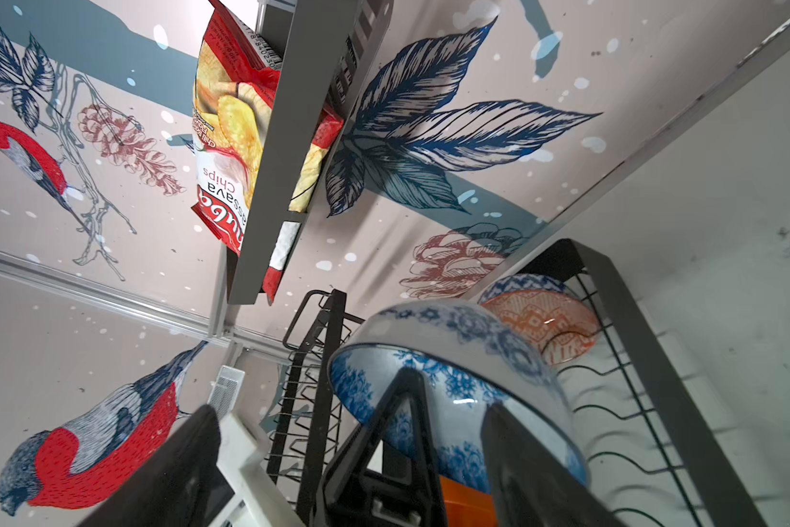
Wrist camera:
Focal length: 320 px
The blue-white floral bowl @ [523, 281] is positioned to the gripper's right.
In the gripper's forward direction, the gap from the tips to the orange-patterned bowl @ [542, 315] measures 9 inches.
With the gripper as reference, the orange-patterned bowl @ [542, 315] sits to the right.
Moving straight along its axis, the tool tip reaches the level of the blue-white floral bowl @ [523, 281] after 8 inches.
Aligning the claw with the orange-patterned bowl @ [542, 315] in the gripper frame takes 9 inches right and 6 inches down.
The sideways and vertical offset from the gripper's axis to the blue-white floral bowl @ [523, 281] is 7 inches right and 4 inches down.
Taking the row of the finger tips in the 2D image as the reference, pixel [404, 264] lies above it.
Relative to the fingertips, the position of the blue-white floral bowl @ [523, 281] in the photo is higher.
